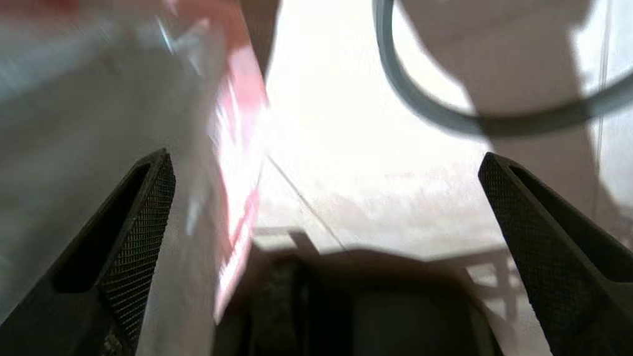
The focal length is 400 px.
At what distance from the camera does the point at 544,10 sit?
1.001 ft

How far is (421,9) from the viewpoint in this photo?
1.004 ft

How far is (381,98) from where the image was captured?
0.372m

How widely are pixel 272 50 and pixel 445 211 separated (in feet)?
0.963

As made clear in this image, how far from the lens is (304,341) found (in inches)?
19.73

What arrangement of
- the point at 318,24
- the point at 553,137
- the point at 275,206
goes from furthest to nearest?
the point at 275,206 → the point at 553,137 → the point at 318,24

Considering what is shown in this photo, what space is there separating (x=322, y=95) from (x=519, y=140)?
0.664 feet

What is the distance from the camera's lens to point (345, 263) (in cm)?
60.1

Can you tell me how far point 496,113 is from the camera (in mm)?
382

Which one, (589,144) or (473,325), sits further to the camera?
(473,325)

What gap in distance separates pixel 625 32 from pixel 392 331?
1.330 ft

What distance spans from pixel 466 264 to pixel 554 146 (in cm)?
24.4

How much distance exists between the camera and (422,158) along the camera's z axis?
43.1cm

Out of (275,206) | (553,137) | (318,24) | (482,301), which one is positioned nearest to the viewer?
(318,24)

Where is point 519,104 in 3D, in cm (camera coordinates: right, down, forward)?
(18.4, -6.7, 37.4)

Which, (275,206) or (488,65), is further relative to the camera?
(275,206)

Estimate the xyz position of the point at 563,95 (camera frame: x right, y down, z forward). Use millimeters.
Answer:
(219, -73, 364)

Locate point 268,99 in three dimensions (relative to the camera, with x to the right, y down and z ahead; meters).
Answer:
(-0.045, -0.073, 0.376)

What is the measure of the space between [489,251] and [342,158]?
28.0cm

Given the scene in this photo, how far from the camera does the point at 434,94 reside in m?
0.367

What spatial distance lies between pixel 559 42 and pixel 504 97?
0.060 meters

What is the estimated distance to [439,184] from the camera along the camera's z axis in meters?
0.462
